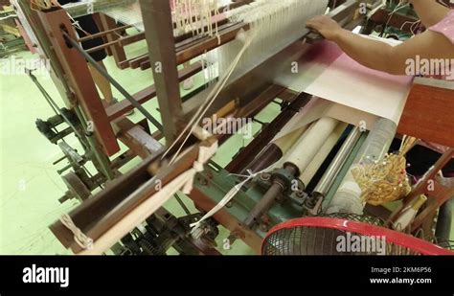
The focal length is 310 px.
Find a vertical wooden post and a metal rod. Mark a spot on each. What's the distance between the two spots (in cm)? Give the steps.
Vertical wooden post: at (79, 78), depth ~ 119.5 cm
Metal rod: at (113, 81), depth ~ 111.3 cm
Difference across the image ~ 16.4 cm
Depth difference = 119.5 - 111.3 = 8.2 cm
Distance = sqrt(difference across the image**2 + depth difference**2) = sqrt(16.4**2 + 8.2**2) = 18.3 cm
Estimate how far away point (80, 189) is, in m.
1.62
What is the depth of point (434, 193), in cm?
157.5
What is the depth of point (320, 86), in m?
1.38
